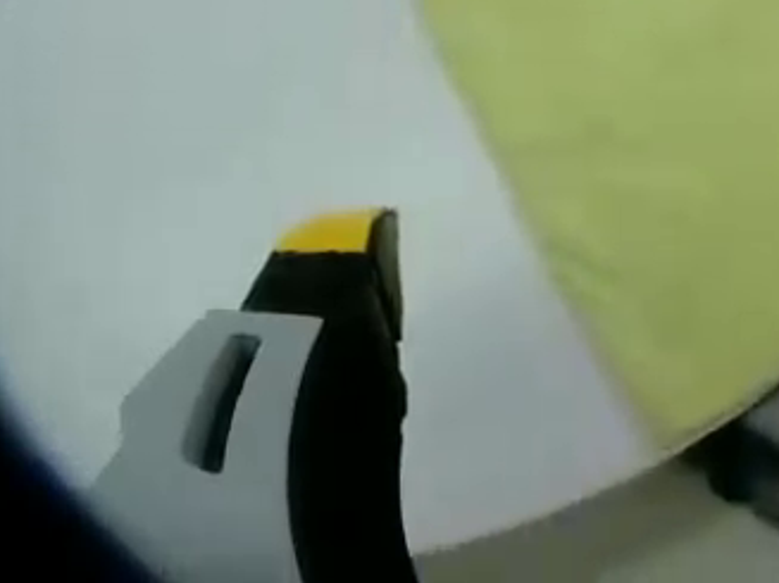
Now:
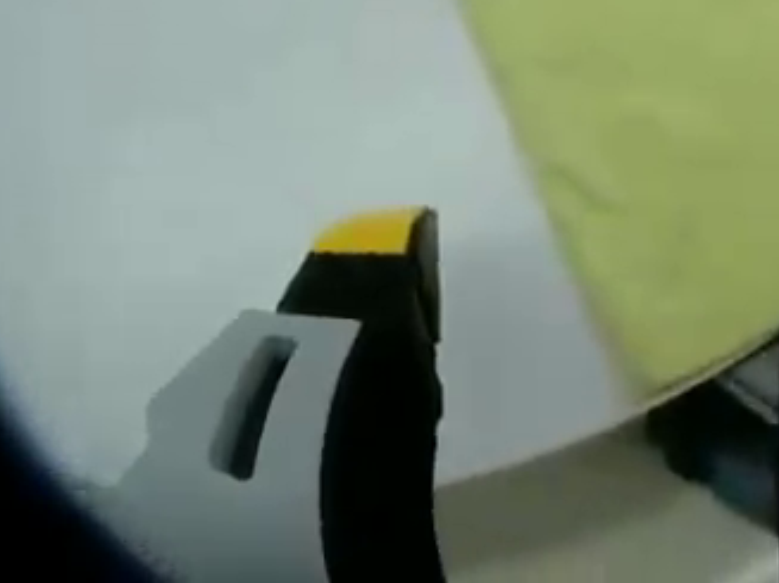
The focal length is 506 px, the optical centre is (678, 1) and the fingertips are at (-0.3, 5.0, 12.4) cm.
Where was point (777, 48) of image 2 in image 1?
[768, 103]
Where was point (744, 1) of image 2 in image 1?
[733, 59]
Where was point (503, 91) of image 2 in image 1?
[504, 168]
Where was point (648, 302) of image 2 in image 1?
[659, 361]
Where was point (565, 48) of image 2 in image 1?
[560, 125]
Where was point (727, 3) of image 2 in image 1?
[716, 63]
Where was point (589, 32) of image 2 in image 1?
[583, 107]
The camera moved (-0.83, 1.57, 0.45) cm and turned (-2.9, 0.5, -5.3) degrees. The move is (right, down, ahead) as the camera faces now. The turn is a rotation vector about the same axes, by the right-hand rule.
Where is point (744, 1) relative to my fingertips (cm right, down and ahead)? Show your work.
Same point in image 1: (733, 59)
Lens distortion: small
Without the rotation = (733, 59) rotated by (2.9, -0.5, 5.3) degrees = (724, 38)
Parallax in y = 38 − 1 = 37 px
Pixels from centre = 38 − 1 = 37 px
Depth = (focal length × move down − pixels from centre × move ahead) ÷ parallax = (506 × 1.57 − 37 × 0.45) ÷ 37 = (794.42 − 16.65) ÷ 37 = 777.77 ÷ 37 = 21.0 cm
Right of the camera = (x − centre x) × depth ÷ focal length = (744 − 678) × 21.0 ÷ 506 = 2.7 cm
Down from the camera = (y − centre y) × depth ÷ focal length = (1 − 1) × 21.0 ÷ 506 = 0.0 cm
Offset = (right, down, depth) − fingertips = (2.7, 0.0, 21.0) − (-0.3, 5.0, 12.4) = (3.0, -5.0, 8.6) cm
Would the fingertips close on that exact spot? no
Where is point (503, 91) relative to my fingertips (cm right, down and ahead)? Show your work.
Same point in image 1: (504, 168)
Lens distortion: too large to triangulate
Depth by eye ≈ 15.6 cm
Right of the camera ≈ -5.7 cm
Down from the camera ≈ 2.9 cm
Offset = (right, down, depth) − fingertips = (-5.7, 2.9, 15.6) − (-0.3, 5.0, 12.4) = (-5.4, -2.1, 3.2) cm
Would the fingertips close on that exact spot? no
